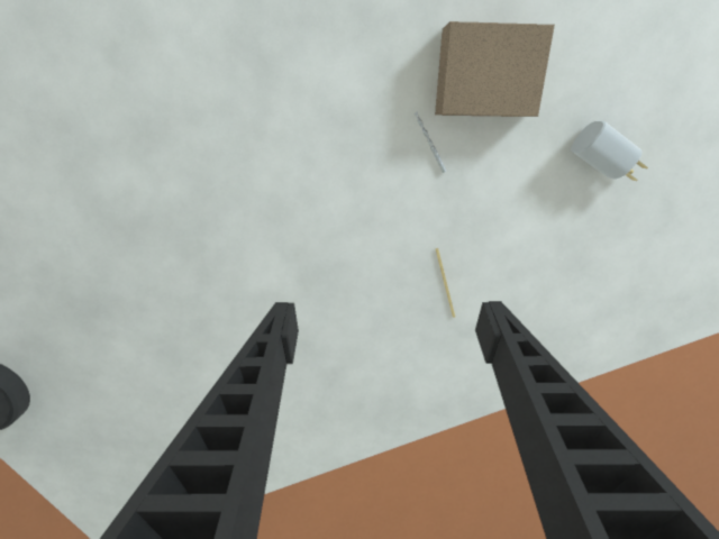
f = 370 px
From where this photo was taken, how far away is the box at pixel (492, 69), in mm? 301 millimeters from the camera.
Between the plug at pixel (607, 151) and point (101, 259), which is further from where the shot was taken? point (101, 259)
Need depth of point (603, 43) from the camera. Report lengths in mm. Depth: 320 millimeters.
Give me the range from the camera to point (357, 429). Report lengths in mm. Looks like 470 millimeters.
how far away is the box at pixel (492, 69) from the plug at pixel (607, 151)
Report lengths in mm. 125 millimeters
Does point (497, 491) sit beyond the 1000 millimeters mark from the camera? Yes
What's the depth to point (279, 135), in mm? About 338 millimeters.
